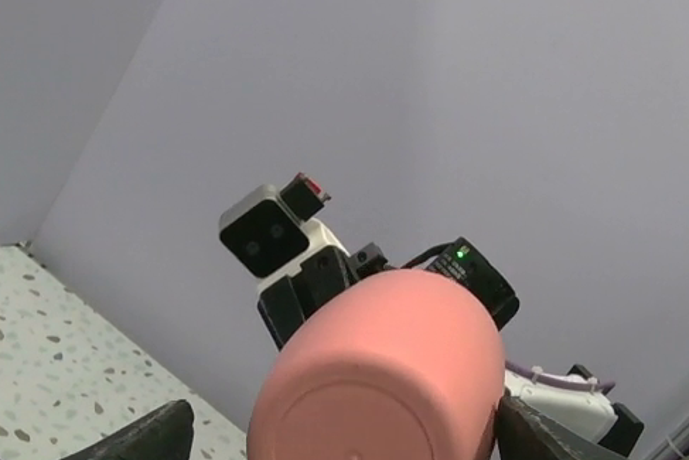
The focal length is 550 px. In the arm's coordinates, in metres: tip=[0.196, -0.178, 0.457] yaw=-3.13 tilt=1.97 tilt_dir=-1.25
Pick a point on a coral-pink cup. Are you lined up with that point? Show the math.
Coral-pink cup: at (371, 435)
Spot straight below the gripper: (345, 404)
Gap right in the picture ≈ 0.003 m
Gap up in the picture ≈ -0.023 m
Picture right, in the arm's axes = (cos(yaw), sin(yaw)) = (cos(-3.13), sin(-3.13)) = (-1.000, -0.012)
Picture up, in the arm's axes = (-sin(yaw), cos(yaw)) = (0.012, -1.000)
Move = gap right * picture right + gap up * picture up = 0.003 * (-1.000, -0.012) + (-0.023) * (0.012, -1.000) = (-0.003, 0.023) m
Goal = tip + move = (0.196, -0.178) + (-0.003, 0.023) = (0.193, -0.155) m
Length of the move = sqrt((-0.003)^2 + 0.023^2) = 0.023 m
Lined up (within 0.02 m)? 0.023 >= 0.02, so no
